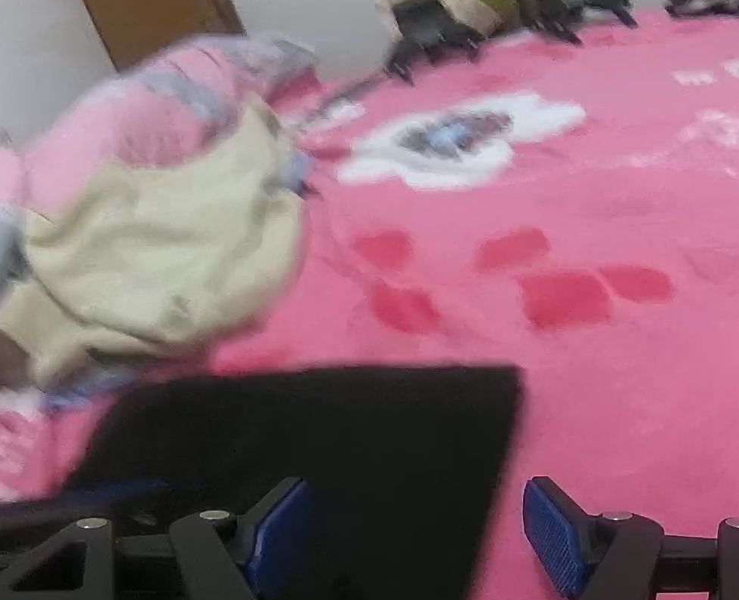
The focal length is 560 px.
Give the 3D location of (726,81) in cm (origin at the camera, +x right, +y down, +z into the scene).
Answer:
(30.4, -20.1, 39.5)

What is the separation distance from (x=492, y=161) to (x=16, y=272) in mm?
463

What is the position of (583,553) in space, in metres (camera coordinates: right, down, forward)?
(0.035, 0.042, 0.083)

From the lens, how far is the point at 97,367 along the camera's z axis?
363 mm

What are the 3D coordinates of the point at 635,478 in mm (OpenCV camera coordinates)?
(83, 55, 155)

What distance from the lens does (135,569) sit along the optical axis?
0.080 m

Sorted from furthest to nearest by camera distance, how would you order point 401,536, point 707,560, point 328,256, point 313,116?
point 313,116
point 328,256
point 401,536
point 707,560

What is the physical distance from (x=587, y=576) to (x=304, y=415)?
0.159 m

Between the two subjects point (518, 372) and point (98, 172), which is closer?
point (518, 372)

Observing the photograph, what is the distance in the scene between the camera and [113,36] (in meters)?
2.306

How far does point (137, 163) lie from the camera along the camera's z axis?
0.758m

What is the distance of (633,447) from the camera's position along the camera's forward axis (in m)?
0.165

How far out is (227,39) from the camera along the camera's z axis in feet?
3.960

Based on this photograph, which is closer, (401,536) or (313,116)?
(401,536)

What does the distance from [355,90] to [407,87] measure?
0.606 ft

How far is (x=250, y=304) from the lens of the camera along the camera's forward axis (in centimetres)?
33.5

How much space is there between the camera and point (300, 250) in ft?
1.275

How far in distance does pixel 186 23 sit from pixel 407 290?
2.276m

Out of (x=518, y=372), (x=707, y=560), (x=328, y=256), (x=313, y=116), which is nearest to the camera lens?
(x=707, y=560)

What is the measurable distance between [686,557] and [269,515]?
0.247 feet

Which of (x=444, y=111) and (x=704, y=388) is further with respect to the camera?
(x=444, y=111)

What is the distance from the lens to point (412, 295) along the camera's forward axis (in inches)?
11.71

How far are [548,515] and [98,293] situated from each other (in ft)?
1.310
